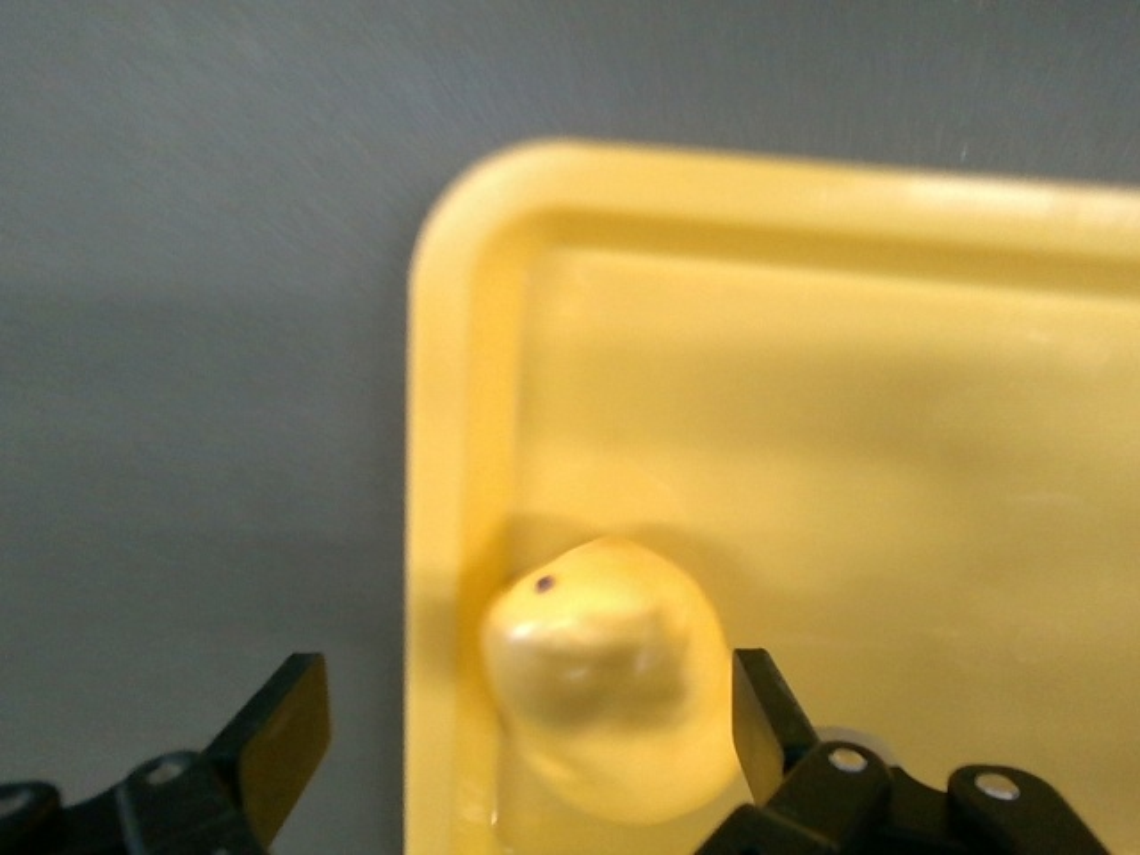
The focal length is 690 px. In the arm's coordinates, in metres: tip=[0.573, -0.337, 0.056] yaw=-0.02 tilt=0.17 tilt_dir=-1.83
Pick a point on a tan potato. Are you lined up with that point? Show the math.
Tan potato: pixel (610, 686)
Spot straight below the gripper: (539, 653)
Gap right in the picture ≈ 0.019 m
Gap up in the picture ≈ -0.008 m
Picture right, in the arm's axes = (cos(yaw), sin(yaw)) = (cos(-0.02), sin(-0.02)) = (1.000, -0.020)
Picture up, in the arm's axes = (-sin(yaw), cos(yaw)) = (0.020, 1.000)
Move = gap right × picture right + gap up × picture up = 0.019 × (1.000, -0.020) + (-0.008) × (0.020, 1.000) = (0.019, -0.008) m
New position = tip + move = (0.573, -0.337) + (0.019, -0.008) = (0.592, -0.345) m
Distance to move = √(0.019² + (-0.008)²) = 0.021 m
Lined up (within 0.02 m)? 0.021 ≥ 0.02, so no
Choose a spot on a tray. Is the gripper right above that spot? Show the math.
Tray: pixel (855, 447)
Spot straight below the gripper: (539, 653)
Gap right in the picture ≈ 0.092 m
Gap up in the picture ≈ 0.045 m
Picture right, in the arm's axes = (cos(yaw), sin(yaw)) = (cos(-0.02), sin(-0.02)) = (1.000, -0.020)
Picture up, in the arm's axes = (-sin(yaw), cos(yaw)) = (0.020, 1.000)
Move = gap right × picture right + gap up × picture up = 0.092 × (1.000, -0.020) + 0.045 × (0.020, 1.000) = (0.093, 0.043) m
New position = tip + move = (0.573, -0.337) + (0.093, 0.043) = (0.666, -0.294) m
Distance to move = √(0.093² + 0.043²) = 0.102 m
Lined up (within 0.02 m)? 0.102 ≥ 0.02, so no
